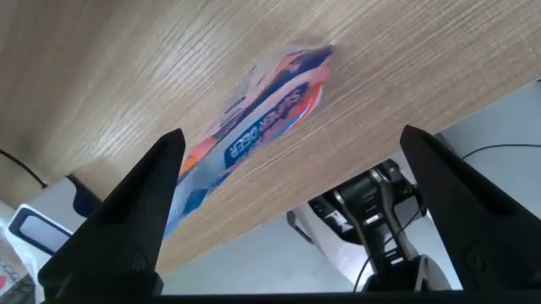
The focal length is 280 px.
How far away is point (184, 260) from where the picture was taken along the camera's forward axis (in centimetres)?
41.8

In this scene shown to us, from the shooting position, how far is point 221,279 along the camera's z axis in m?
1.632

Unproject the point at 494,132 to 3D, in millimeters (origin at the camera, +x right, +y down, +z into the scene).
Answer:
(746, -56, 903)

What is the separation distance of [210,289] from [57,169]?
5.026ft

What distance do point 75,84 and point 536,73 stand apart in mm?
445

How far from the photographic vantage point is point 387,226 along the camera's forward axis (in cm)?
85.5

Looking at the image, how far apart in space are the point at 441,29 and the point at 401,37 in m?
0.028

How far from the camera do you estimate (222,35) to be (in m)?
0.250

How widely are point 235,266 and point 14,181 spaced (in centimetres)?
128.3

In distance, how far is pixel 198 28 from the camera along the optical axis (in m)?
0.253

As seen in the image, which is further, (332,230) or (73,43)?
(332,230)

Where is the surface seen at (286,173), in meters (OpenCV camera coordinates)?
(0.019, 0.026, 0.301)

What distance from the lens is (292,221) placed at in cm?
105.1

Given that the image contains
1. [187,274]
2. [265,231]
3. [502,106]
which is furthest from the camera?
[187,274]

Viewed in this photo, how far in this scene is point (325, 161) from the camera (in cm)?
28.4

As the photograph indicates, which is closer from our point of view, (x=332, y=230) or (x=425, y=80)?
(x=425, y=80)

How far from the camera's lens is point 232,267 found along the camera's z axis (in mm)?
1559
